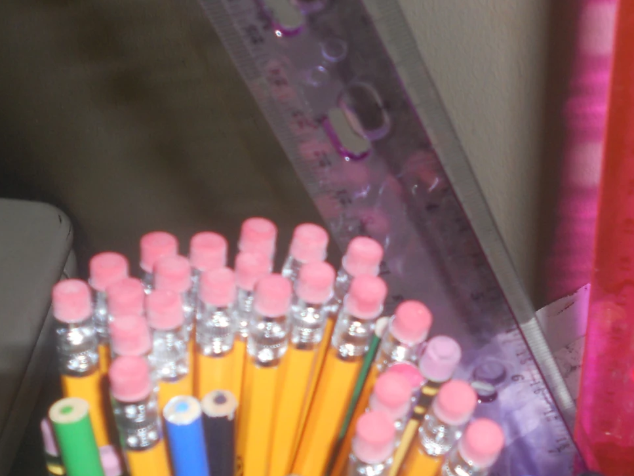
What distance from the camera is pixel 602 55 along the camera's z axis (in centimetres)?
44

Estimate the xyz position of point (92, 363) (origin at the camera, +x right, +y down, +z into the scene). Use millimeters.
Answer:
(-61, 35, 277)

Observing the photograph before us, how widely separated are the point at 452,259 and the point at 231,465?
0.11 metres

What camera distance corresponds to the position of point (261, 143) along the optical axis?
75 cm

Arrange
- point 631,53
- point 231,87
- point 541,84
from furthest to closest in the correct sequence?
point 231,87 > point 541,84 > point 631,53

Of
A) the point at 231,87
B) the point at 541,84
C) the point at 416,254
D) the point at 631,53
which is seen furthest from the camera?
the point at 231,87

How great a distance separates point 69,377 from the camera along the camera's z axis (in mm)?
274

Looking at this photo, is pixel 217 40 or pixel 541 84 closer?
pixel 541 84

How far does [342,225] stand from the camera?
35 cm

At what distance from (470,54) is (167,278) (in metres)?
0.28

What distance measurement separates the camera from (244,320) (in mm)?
295

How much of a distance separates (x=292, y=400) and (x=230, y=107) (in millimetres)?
479

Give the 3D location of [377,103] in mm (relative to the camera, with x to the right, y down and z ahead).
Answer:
(20, -44, 316)

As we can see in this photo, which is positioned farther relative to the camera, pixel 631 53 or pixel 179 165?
pixel 179 165

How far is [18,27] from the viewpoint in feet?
3.28

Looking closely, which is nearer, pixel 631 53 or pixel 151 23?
pixel 631 53

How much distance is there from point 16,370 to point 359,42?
54 centimetres

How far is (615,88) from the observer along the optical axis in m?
0.29

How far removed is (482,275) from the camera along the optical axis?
352mm

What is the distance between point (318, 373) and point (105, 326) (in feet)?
0.22

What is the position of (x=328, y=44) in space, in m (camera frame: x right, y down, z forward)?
(0.00, -0.06, 0.30)

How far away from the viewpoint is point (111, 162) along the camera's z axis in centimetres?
95

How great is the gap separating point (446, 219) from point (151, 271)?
104 mm
